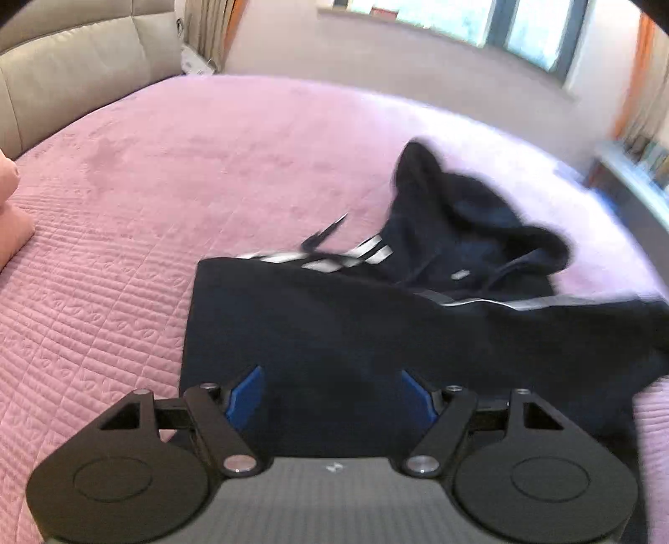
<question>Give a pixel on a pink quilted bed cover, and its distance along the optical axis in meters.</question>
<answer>(126, 218), 0.28 metres</answer>
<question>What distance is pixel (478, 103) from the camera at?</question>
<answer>1.39 metres.</answer>
